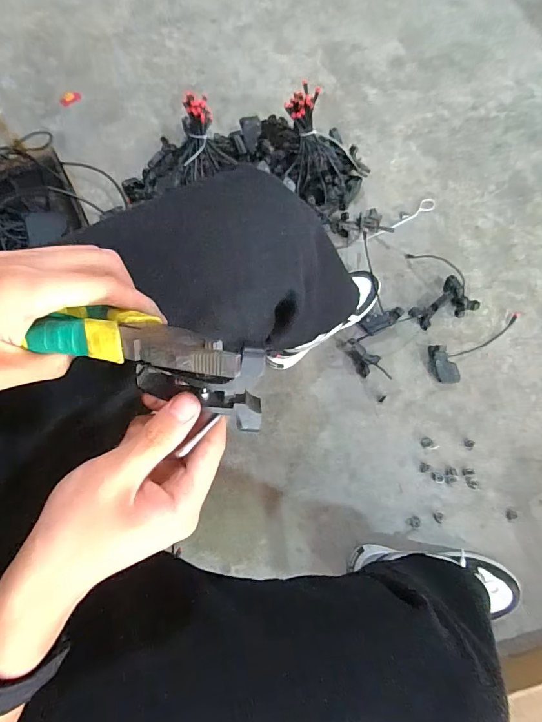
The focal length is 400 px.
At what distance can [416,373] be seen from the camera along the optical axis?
791 mm

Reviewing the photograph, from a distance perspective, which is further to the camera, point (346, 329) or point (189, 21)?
point (189, 21)

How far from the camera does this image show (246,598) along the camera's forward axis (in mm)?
284

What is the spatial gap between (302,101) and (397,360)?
0.52m

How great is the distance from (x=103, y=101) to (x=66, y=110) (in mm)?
92

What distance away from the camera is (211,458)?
0.22 m

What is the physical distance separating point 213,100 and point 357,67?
0.37 m

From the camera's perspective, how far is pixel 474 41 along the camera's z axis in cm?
105.3

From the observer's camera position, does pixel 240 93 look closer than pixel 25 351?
No

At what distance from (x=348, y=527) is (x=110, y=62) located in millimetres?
1216

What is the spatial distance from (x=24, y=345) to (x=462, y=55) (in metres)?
1.30

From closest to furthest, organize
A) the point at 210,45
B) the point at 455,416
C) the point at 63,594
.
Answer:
the point at 63,594
the point at 455,416
the point at 210,45

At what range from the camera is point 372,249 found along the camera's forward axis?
2.839ft

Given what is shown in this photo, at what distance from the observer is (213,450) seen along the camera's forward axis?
224 millimetres

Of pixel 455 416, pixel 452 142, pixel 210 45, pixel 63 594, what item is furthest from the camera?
pixel 210 45

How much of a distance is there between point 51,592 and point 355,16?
1395 mm

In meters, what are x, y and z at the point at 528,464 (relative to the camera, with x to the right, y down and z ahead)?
(0.471, 0.190, 0.738)

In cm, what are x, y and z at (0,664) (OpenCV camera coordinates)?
(-13.6, 15.3, 20.3)

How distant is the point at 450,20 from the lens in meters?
1.08

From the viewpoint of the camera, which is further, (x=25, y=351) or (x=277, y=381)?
(x=277, y=381)

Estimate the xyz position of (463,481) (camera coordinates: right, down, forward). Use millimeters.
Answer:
(348, 219, 729)

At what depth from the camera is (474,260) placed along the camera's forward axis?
2.797 ft

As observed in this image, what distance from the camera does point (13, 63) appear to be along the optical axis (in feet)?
3.39
